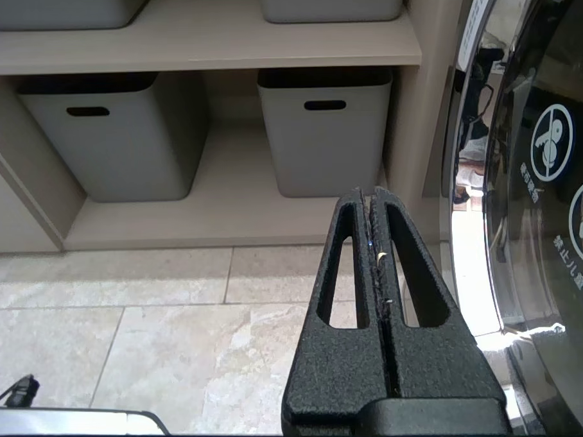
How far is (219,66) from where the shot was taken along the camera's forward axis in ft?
2.12

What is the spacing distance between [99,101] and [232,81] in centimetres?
40.3

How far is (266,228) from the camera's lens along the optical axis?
3.079 ft

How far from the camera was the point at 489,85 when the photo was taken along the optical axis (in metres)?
0.37

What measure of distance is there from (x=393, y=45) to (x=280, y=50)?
173 mm

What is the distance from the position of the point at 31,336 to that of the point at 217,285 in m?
0.36

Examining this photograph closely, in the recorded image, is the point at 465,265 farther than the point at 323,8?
No

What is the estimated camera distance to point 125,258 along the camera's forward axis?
0.96m

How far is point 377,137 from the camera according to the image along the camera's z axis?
0.84 meters

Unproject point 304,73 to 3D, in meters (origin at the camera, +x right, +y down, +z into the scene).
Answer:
(0.026, -0.276, 0.792)

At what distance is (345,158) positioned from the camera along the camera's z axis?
883mm

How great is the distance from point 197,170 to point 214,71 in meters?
0.26

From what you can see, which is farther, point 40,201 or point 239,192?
point 239,192

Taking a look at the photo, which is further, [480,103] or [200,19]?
[200,19]

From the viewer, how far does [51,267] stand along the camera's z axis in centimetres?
96.1

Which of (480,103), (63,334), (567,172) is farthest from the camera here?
(63,334)

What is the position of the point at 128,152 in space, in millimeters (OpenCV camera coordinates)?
(-333, -137, 898)

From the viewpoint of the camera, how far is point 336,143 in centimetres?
85.2

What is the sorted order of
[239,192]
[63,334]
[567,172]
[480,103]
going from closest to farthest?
[567,172]
[480,103]
[63,334]
[239,192]

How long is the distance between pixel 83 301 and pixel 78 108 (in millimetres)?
383

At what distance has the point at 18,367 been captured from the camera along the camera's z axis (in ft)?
2.67

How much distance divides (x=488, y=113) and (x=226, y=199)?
711 mm

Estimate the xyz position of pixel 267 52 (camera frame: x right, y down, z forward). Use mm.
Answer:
(-34, -251, 636)
